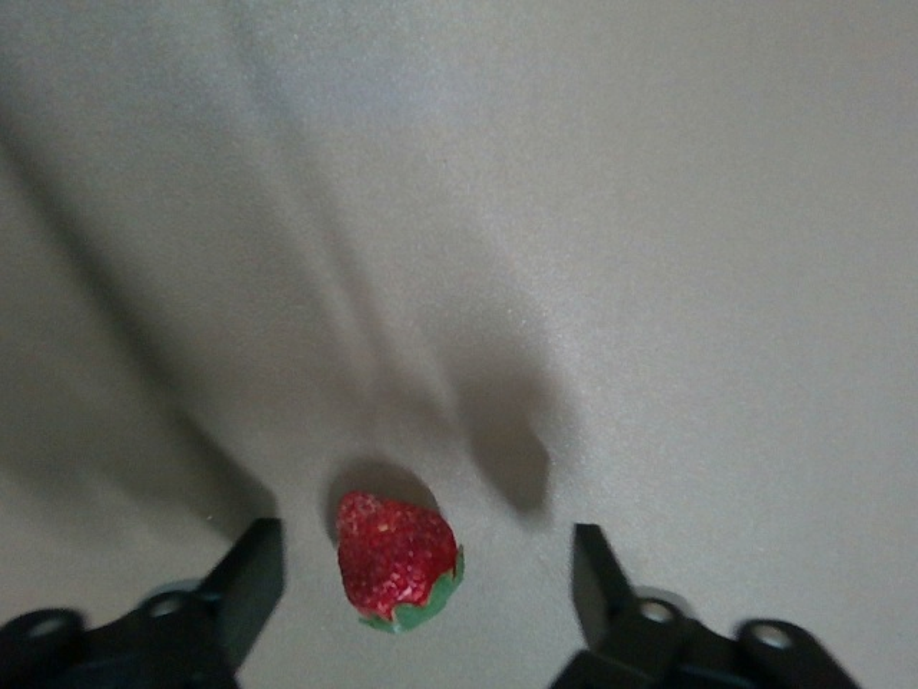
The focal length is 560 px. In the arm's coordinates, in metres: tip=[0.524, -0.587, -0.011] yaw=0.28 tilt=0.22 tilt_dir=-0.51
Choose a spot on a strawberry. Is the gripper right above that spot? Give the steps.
Strawberry: at (399, 559)
Going straight down, the gripper lands at: (428, 560)
Offset right in the picture: about -0.009 m
Offset up in the picture: about 0.019 m
Picture right, in the arm's axes = (cos(yaw), sin(yaw)) = (cos(0.28), sin(0.28)) = (0.961, 0.276)
Picture up, in the arm's axes = (-sin(yaw), cos(yaw)) = (-0.276, 0.961)
Move = offset right * picture right + offset up * picture up = -0.009 * (0.961, 0.276) + 0.019 * (-0.276, 0.961) = (-0.014, 0.016) m
New position = tip + move = (0.524, -0.587) + (-0.014, 0.016) = (0.510, -0.571) m
Length of the move = sqrt((-0.014)^2 + 0.016^2) = 0.021 m
Lined up (within 0.02 m)? 0.021 >= 0.02, so no
